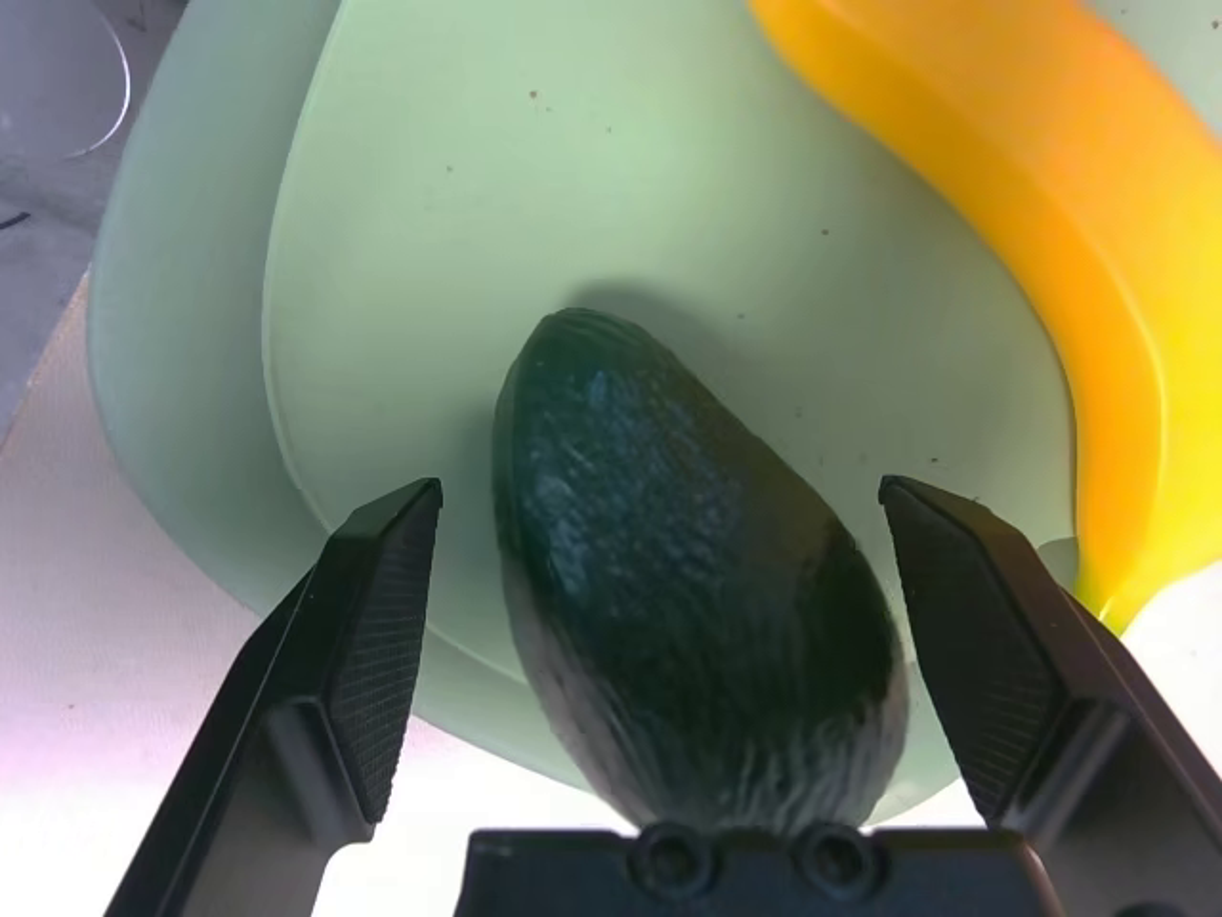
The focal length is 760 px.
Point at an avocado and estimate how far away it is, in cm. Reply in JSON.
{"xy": [688, 575], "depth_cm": 10.3}
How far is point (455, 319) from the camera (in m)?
0.144
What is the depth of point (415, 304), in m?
0.143
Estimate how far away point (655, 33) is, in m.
0.135
